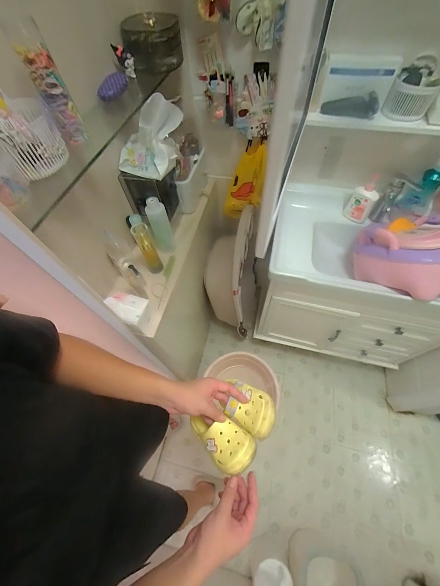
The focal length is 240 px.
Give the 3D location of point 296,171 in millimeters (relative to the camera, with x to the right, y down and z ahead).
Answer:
(314, -501, 965)

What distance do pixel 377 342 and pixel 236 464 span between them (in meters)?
0.950

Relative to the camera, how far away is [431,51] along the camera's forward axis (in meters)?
0.612

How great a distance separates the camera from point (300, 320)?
43.05 inches

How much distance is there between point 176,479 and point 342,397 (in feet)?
3.268

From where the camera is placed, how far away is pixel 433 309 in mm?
779

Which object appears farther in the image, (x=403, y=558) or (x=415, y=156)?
(x=403, y=558)

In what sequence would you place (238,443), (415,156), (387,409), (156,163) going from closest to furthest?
(238,443), (156,163), (415,156), (387,409)

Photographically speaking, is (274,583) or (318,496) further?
(318,496)

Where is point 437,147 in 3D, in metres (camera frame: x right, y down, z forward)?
(0.688, -0.459, 0.743)

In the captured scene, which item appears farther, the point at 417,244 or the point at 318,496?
the point at 318,496

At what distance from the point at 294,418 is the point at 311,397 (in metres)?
0.155

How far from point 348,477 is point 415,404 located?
48.6 cm

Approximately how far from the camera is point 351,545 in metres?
1.027

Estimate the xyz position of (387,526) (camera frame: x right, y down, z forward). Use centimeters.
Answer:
(74.5, 103.7, 104.6)

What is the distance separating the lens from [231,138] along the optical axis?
0.879 metres

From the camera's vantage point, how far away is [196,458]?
3.955 feet

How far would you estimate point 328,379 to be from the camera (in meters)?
1.383

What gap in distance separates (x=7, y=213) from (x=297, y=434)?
4.674 ft

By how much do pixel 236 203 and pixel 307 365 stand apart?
1.024 meters

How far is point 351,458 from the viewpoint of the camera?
1200 mm

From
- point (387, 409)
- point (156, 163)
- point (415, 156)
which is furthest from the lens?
point (387, 409)

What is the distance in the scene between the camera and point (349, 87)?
67.8 centimetres
